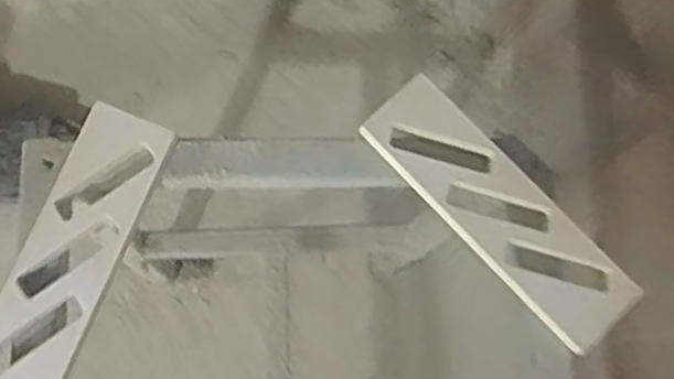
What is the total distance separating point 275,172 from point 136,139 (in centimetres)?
6.5

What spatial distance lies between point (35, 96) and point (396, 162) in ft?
2.009

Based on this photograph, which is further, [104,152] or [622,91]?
[622,91]

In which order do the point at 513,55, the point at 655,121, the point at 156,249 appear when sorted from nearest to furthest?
1. the point at 655,121
2. the point at 156,249
3. the point at 513,55

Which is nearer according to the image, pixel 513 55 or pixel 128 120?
pixel 128 120

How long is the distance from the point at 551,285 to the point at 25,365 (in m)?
0.231

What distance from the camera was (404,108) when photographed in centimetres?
36.7

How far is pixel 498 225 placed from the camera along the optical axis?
36.5 cm

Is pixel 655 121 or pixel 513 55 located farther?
pixel 513 55

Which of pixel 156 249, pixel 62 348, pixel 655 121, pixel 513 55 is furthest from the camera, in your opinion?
pixel 513 55

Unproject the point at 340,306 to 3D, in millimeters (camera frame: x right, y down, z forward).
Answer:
(3, 121, 823)

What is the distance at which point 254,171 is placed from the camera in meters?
0.366

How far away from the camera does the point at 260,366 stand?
0.817 meters

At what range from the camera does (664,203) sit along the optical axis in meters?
0.480

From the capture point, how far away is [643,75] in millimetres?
510

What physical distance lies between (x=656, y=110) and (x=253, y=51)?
50.0cm

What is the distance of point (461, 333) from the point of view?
2.722 ft

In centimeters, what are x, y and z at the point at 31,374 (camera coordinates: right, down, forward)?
(-13.0, 7.9, 33.4)

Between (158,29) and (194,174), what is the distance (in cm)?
57.1

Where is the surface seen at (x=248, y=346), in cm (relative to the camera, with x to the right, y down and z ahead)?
(-9.1, 16.2, 81.9)

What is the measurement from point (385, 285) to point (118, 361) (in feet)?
0.931

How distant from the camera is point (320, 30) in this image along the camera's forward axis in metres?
0.903

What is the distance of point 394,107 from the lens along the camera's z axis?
367 millimetres
